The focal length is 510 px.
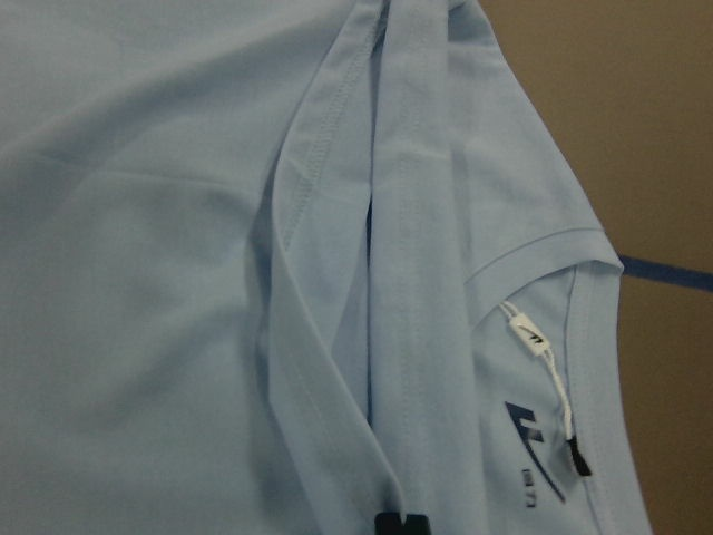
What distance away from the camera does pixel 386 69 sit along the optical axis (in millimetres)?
241

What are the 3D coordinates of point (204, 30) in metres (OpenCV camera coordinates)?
(-0.073, -0.112, 0.246)

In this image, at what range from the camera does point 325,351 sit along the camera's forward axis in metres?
0.180

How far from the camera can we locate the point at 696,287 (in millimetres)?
251

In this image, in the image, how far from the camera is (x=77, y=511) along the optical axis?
162 mm

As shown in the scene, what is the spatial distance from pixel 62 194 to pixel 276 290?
9.2cm

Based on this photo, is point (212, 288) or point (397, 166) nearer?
point (212, 288)

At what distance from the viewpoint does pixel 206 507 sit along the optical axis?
0.170m

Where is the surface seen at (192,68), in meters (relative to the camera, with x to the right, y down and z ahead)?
(-0.076, -0.090, 0.236)

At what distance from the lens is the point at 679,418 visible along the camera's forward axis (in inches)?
8.70

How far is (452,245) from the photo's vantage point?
213mm

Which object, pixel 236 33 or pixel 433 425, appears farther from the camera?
pixel 236 33

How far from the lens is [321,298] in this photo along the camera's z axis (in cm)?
20.4

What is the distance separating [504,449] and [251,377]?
0.329ft

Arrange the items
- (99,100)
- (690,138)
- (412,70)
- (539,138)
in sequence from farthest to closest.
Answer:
(690,138)
(539,138)
(412,70)
(99,100)

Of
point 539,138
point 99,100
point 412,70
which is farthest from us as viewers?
point 539,138

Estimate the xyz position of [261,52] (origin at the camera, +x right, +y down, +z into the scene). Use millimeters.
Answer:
(-46, -102, 247)

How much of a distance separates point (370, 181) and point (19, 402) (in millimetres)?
156

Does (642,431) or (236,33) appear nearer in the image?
(642,431)

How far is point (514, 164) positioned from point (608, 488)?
0.488 feet

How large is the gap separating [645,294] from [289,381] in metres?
0.173

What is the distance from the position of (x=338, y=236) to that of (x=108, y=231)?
0.293 ft

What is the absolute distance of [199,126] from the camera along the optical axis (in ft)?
0.738
